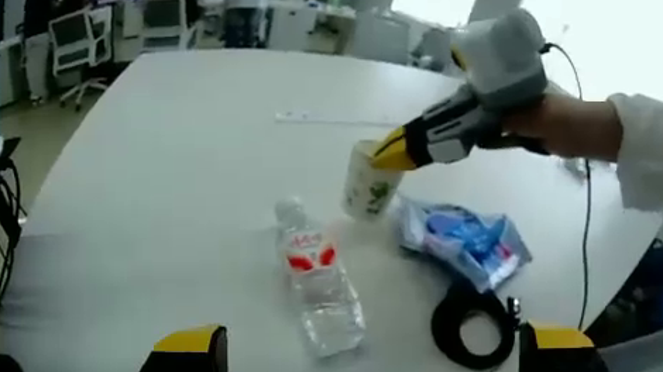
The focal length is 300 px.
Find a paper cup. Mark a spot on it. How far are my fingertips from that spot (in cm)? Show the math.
Where the fingertips would meet: pixel (357, 316), depth ≈ 12.4 cm
Paper cup: pixel (370, 186), depth ≈ 32.1 cm
Ahead = object depth - fingertip depth = 32.1 - 12.4 = 19.7 cm
Right of the fingertips ≈ 1.0 cm
Down from the fingertips ≈ -6.6 cm
Distance = √(ahead² + right² + down²) = √(19.7² + 1.0² + (-6.6)²) = 20.8 cm
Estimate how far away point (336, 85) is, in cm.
80.3
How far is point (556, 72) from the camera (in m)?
2.05
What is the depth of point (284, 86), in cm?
71.0
